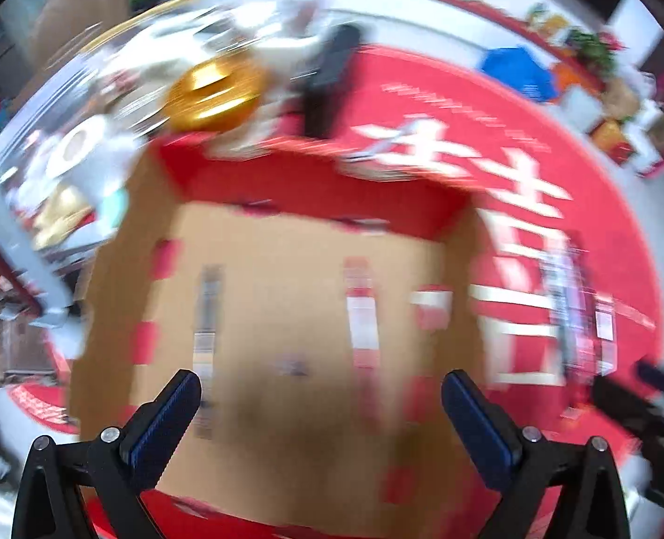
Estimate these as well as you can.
depth difference (the grey-black pen at pixel (x=206, y=327) farther than the cardboard box at pixel (x=108, y=271))	36 mm
closer to camera (the point at (x=376, y=287) vs the point at (x=376, y=187))	the point at (x=376, y=187)
the black radio at pixel (x=328, y=79)–the cardboard box at pixel (x=108, y=271) distance	187 mm
the black radio at pixel (x=328, y=79) distance from viewpoint	160 mm
distance camera to the point at (x=115, y=406)	146 mm
the red pen at pixel (x=361, y=318) camera distance	186 mm
point-to-point distance the point at (x=115, y=406)–the red pen at pixel (x=361, y=318)	191 mm
viewer distance to the gold lid at pixel (x=213, y=93)	142 mm
